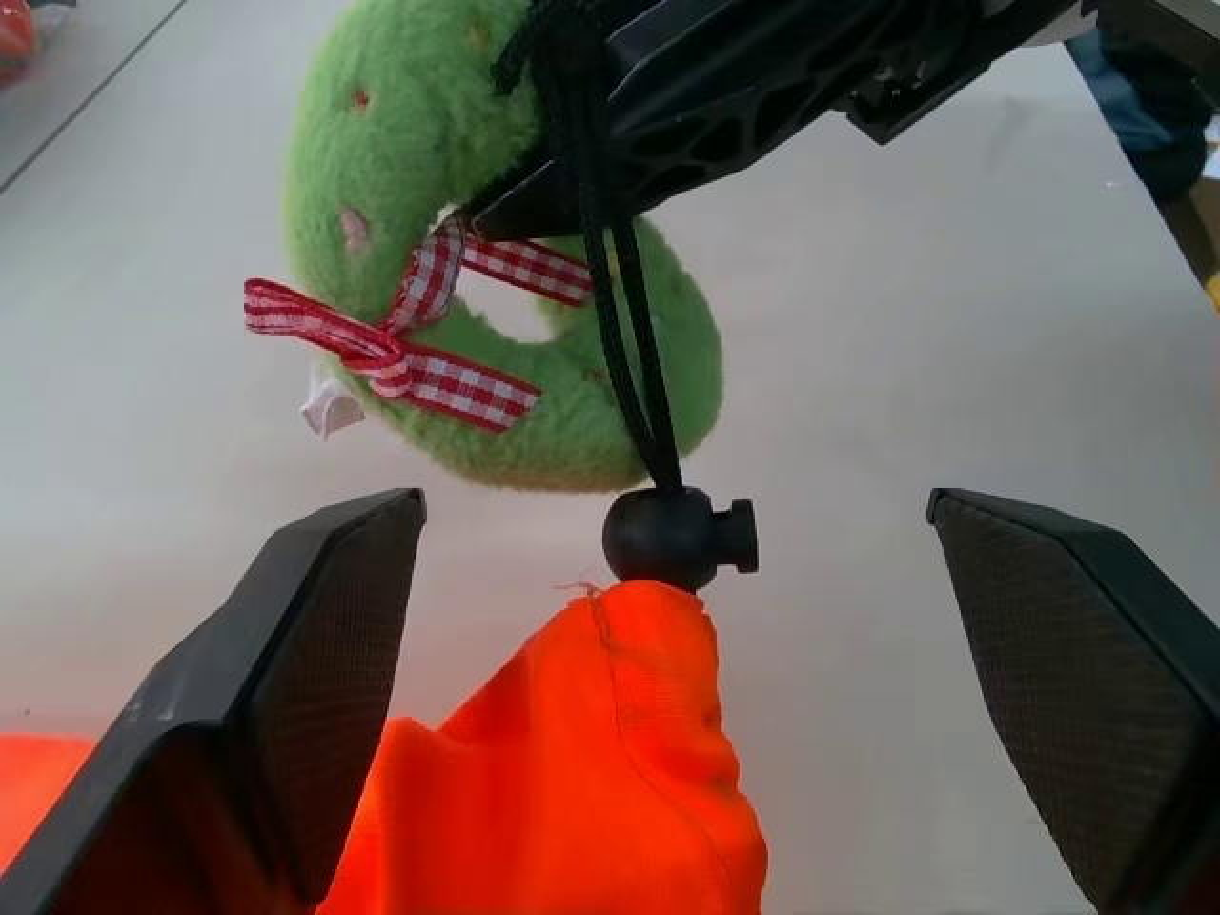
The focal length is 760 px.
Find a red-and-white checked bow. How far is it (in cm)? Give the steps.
Location: (433, 380)
Edges: (379, 396), (441, 224)
Size in the image = √((441 − 379)² + (396 − 224)²) = 183 px
True size ≈ 2.5 cm
Depth = focal length × true size / size in the image = 760 × 2.5 / 183 = 10.4 cm
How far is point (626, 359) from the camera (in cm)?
10.7
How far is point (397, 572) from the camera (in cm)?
10.4
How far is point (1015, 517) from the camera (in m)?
0.084
